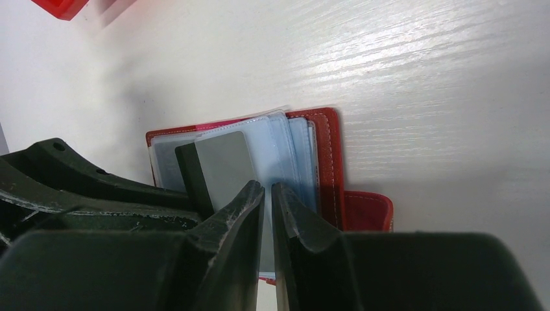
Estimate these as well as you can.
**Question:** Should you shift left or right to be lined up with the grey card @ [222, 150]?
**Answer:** Left

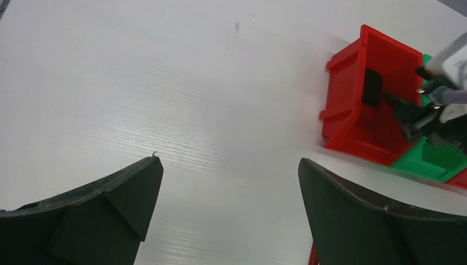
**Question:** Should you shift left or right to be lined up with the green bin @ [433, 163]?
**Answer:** Right

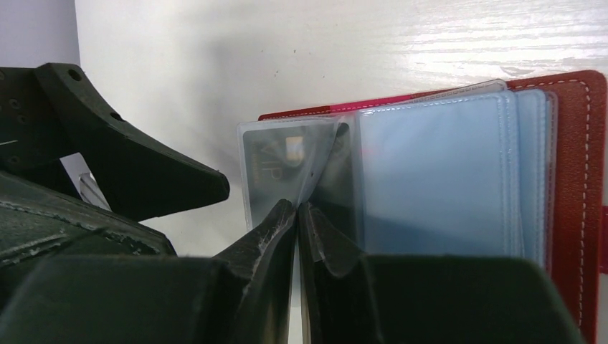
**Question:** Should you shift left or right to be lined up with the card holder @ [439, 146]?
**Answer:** Right

